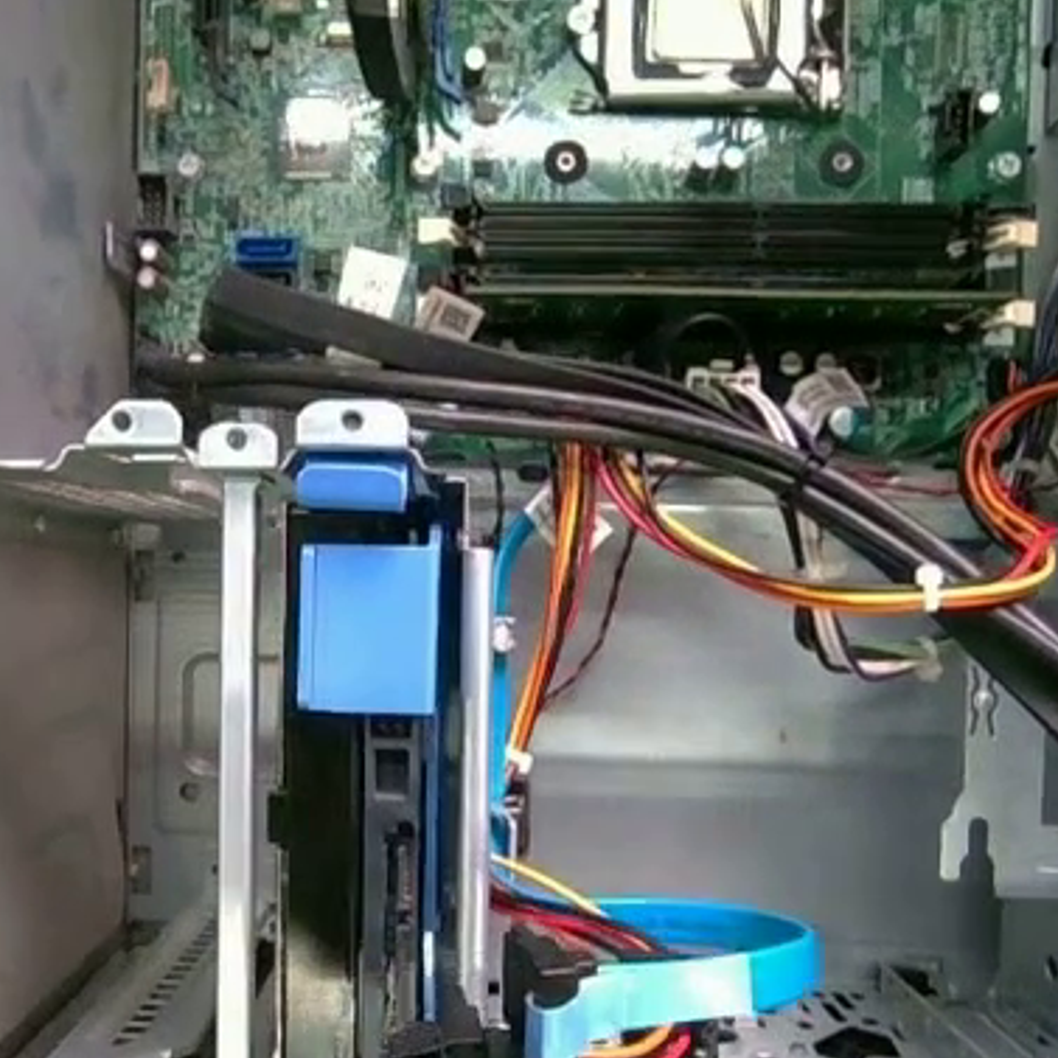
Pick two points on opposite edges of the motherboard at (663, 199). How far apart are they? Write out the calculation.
Real span ~ 24.1 cm
Opposite edges: (141, 199), (1031, 199)
Span in the image = 1031 - 141 = 890 px
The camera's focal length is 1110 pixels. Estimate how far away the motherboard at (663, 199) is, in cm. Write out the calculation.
Depth = focal length * real span / span in the image = 1110 * 24.1 / 890 = 30.1 cm
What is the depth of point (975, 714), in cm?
26.2
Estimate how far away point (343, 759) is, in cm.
17.6
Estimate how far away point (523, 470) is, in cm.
31.6
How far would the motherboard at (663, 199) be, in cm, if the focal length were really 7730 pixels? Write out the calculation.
Depth = focal length * real span / span in the image = 7730 * 24.1 / 890 = 209.3 cm
